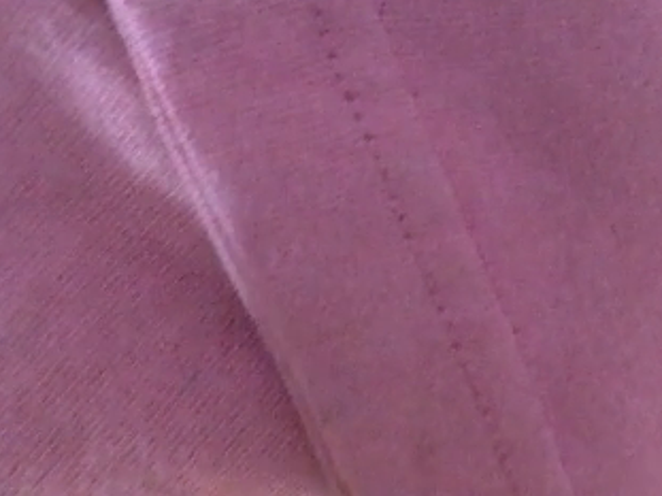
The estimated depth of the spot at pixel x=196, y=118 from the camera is 8.7 centimetres.
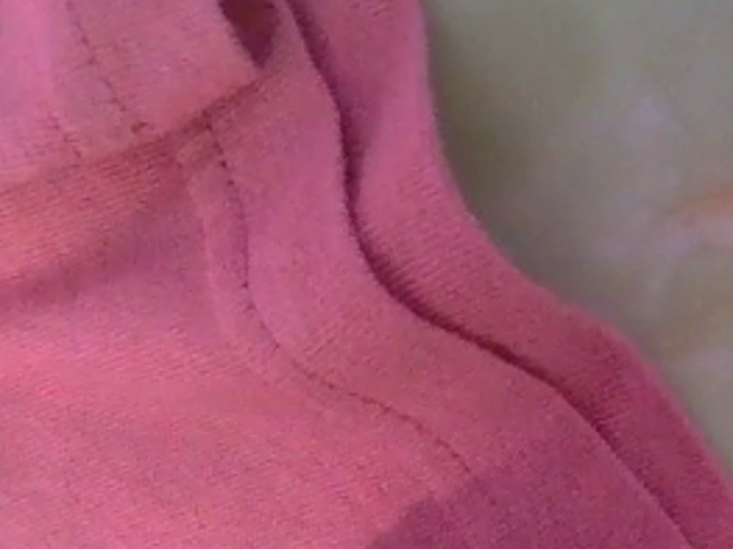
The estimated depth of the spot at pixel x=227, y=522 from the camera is 13.4 centimetres.
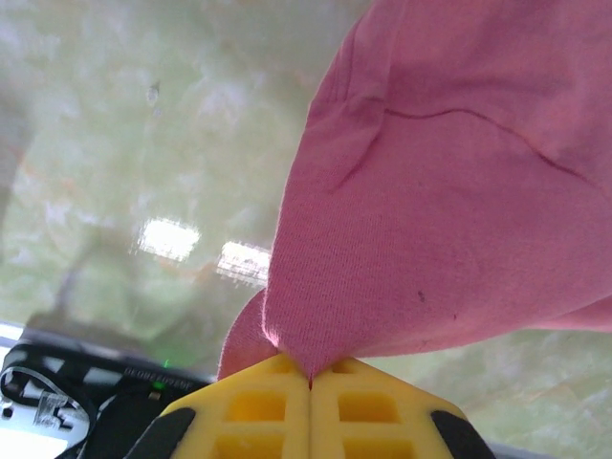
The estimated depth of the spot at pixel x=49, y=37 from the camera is 20.1 centimetres.
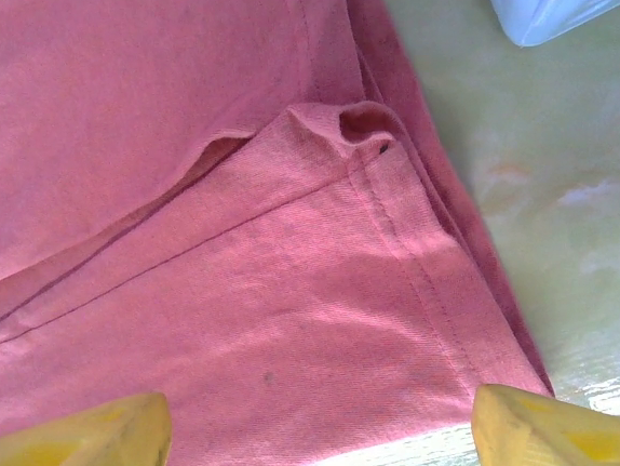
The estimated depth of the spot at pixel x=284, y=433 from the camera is 17.4 centimetres.
